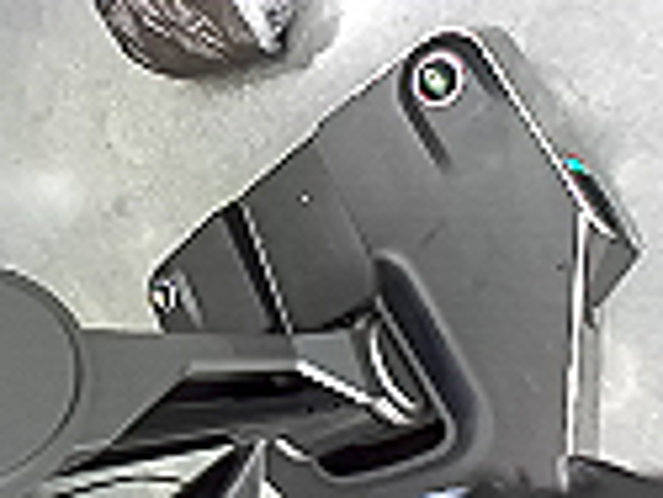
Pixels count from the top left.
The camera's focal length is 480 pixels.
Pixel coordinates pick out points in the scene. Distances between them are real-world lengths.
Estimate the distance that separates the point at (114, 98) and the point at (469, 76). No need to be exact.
roughly 98 cm
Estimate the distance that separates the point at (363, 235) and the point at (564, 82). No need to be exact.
roughly 39 cm
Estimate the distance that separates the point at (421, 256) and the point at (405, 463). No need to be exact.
roughly 23 cm
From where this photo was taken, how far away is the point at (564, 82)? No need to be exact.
Roughly 69 cm.
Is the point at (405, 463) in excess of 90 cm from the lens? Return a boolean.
False
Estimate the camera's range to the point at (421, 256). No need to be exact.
About 54 cm from the camera.
